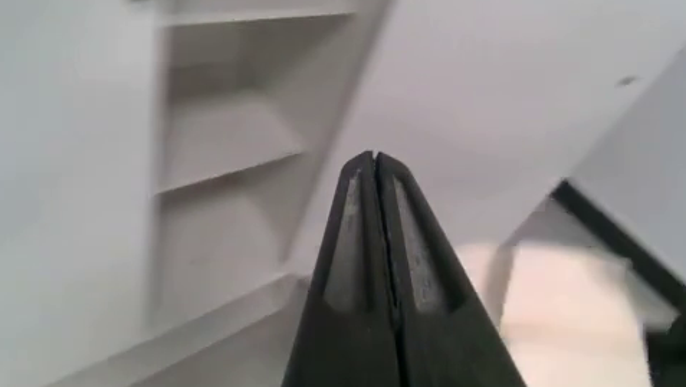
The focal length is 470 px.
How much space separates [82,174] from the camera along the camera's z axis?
357 mm

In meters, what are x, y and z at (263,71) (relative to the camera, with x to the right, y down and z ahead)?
(-0.107, -0.164, 0.624)

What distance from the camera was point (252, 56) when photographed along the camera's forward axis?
2.117ft

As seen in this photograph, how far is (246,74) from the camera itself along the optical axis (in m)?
0.63

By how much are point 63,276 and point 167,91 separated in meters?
0.25

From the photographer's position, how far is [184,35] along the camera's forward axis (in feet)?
2.13

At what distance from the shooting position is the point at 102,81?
1.076 feet

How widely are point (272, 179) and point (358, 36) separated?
10.71 inches

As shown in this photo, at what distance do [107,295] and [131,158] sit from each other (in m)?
0.15

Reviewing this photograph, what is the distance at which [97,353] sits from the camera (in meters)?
0.48

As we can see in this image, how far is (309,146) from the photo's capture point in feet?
1.95

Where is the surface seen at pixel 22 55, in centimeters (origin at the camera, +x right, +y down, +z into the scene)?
(-19.9, -8.6, 28.2)

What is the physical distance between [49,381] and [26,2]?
1.227 feet

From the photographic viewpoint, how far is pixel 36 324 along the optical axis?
15.97 inches

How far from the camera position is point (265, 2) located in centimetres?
41.0

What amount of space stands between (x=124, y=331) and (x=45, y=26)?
333 mm

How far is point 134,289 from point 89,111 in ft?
0.69

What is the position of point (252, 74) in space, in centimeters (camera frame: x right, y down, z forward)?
(-12.5, -16.4, 63.6)

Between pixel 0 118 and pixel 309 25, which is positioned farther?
pixel 309 25

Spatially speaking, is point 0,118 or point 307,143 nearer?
point 0,118
